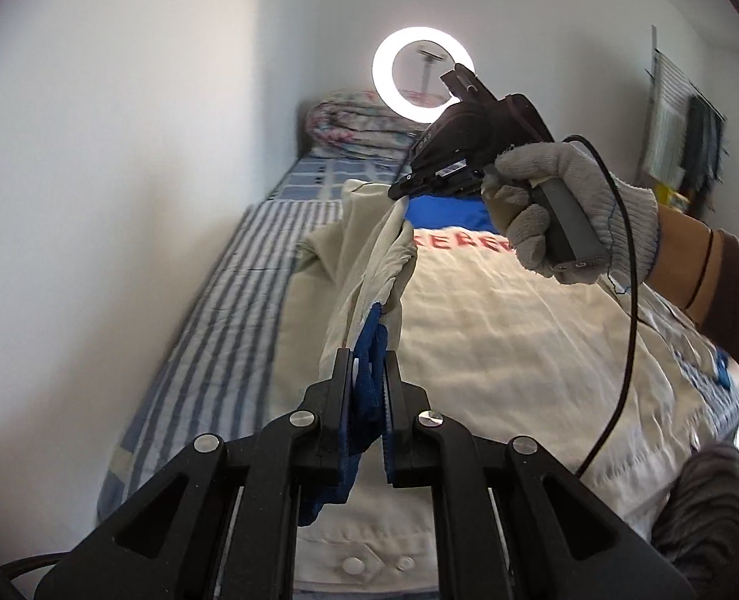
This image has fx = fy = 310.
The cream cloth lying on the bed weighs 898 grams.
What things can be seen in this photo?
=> There are black grippers, a gloved hand, a cream and blue cloth, a bed with striped bedding, a folded floral quilt, a glowing ring and some hanging items.
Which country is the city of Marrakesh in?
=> Marrakesh is in Morocco.
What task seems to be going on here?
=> Someone seems to be using hand-held grippers to handle or fold a piece of cloth on a bed.
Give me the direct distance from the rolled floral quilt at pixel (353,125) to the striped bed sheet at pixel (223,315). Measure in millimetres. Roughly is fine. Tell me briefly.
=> Straight line: 1083 millimetres.
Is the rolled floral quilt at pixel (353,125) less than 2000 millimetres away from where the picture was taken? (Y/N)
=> Y.
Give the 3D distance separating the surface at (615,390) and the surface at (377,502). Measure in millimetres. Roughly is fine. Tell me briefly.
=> Approximately 284 millimetres.
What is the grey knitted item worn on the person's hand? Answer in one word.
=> Glove
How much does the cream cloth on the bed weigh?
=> 898 grams
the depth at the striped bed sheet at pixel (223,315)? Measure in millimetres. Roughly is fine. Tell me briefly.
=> 385 millimetres from the camera.
